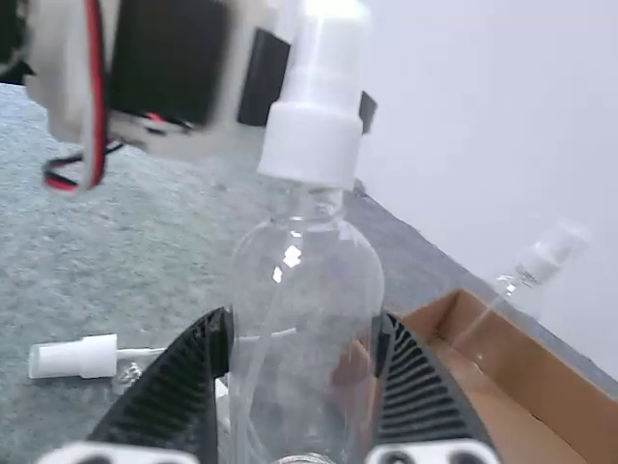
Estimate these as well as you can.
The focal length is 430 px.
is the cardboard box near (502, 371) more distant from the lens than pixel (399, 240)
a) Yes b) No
b
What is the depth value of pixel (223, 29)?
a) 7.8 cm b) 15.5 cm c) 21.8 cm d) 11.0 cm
d
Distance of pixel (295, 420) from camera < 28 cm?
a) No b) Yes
b
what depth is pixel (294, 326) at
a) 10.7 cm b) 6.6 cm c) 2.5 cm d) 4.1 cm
a
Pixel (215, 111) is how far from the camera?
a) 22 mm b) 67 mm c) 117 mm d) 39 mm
c
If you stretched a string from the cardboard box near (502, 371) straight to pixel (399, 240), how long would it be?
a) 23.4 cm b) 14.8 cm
a
